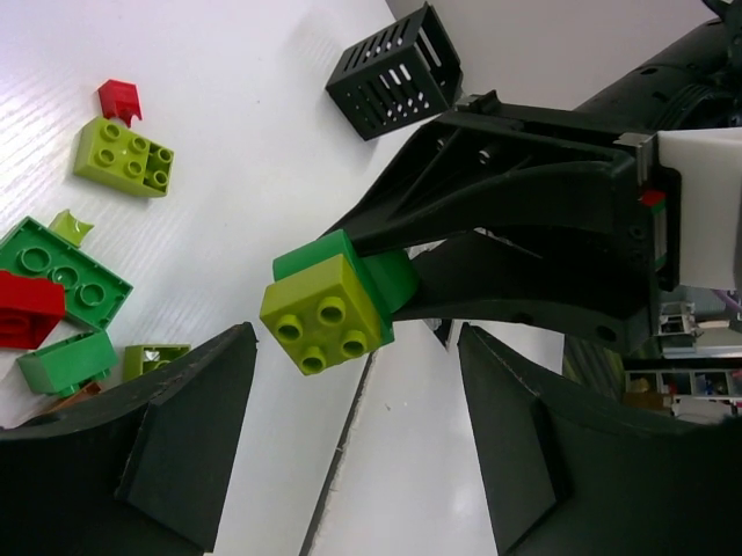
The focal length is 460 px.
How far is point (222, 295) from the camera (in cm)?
32.9
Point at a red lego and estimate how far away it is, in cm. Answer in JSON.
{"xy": [31, 301], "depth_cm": 20.7}
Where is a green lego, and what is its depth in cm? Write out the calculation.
Position in the image: (117, 156)
Opposite edges: (114, 188), (134, 133)
Size in the image = sqrt((134 - 114)^2 + (188 - 133)^2) = 59 px
Actual size: about 3.5 cm
Distance from the camera = focal length * actual size / size in the image = 460 * 3.5 / 59 = 27.3 cm
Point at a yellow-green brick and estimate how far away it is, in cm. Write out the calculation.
Position in the image: (320, 313)
Opposite edges: (278, 339), (367, 294)
Size in the image = sqrt((367 - 278)^2 + (339 - 294)^2) = 100 px
Actual size: about 3.6 cm
Distance from the camera = focal length * actual size / size in the image = 460 * 3.6 / 100 = 16.6 cm
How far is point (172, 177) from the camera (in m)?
0.31
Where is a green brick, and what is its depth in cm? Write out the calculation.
Position in the image: (55, 370)
Opposite edges: (60, 341), (78, 389)
Size in the image = sqrt((78 - 60)^2 + (389 - 341)^2) = 51 px
Actual size: about 2.5 cm
Distance from the camera = focal length * actual size / size in the image = 460 * 2.5 / 51 = 22.5 cm
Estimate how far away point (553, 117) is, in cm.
16.5
